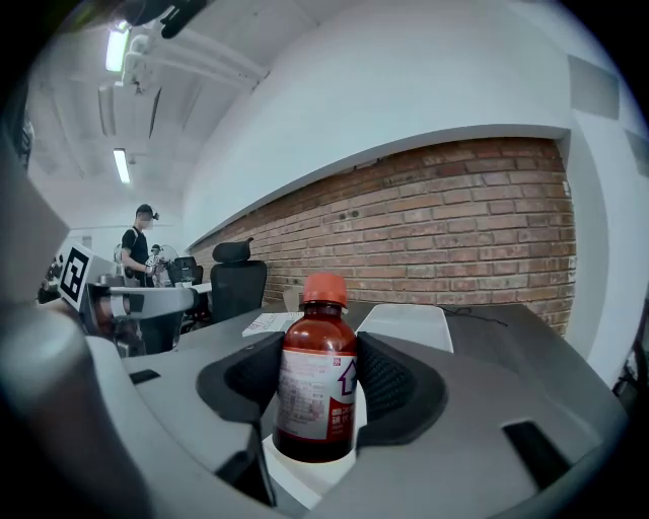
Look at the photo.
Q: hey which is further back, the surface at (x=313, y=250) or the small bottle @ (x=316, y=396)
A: surface at (x=313, y=250)
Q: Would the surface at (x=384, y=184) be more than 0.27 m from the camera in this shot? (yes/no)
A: Yes.
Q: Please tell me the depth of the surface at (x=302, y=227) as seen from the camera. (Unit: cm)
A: 95.5
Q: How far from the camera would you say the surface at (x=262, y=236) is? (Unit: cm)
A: 122.5
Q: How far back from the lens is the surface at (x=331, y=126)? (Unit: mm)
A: 620
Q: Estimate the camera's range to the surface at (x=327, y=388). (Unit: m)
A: 0.070
